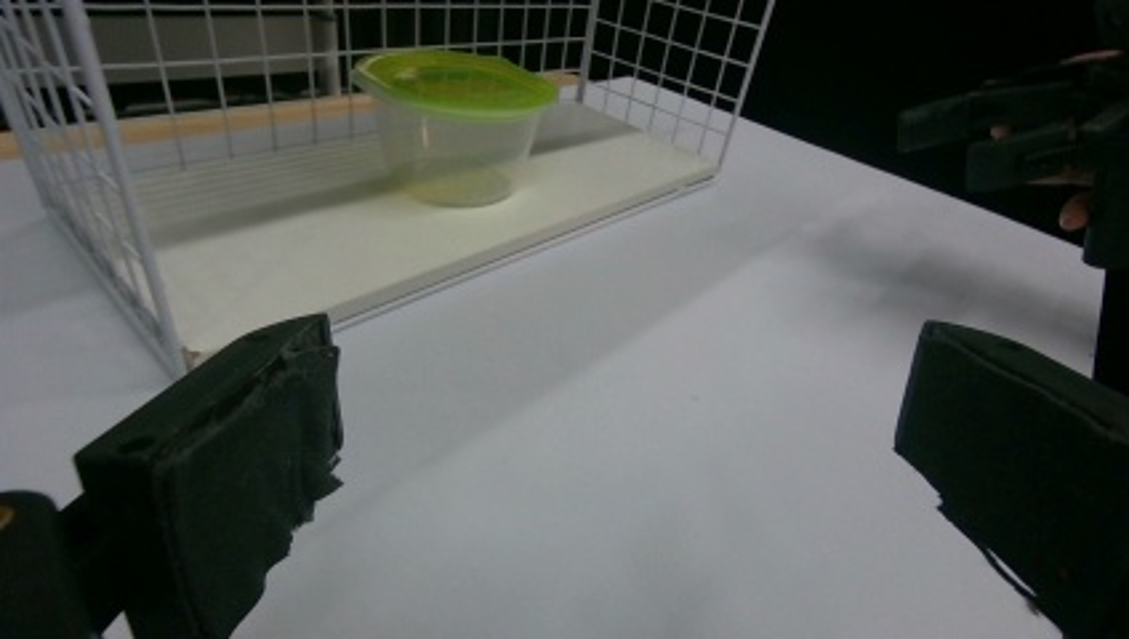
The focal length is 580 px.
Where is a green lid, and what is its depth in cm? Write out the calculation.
Location: (467, 86)
Endpoints: (355, 72), (554, 95)
Span in the image = √((554 - 355)² + (95 - 72)²) = 200 px
Actual span ≈ 10.6 cm
Depth = focal length · actual span / span in the image = 580 · 10.6 / 200 = 30.7 cm
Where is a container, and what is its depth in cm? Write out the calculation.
Location: (456, 139)
Endpoints: (376, 129), (536, 129)
Span in the image = 536 - 376 = 160 px
Actual span ≈ 8.6 cm
Depth = focal length · actual span / span in the image = 580 · 8.6 / 160 = 31.2 cm
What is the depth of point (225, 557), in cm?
6.1
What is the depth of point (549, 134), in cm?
45.2
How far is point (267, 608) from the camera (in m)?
0.16
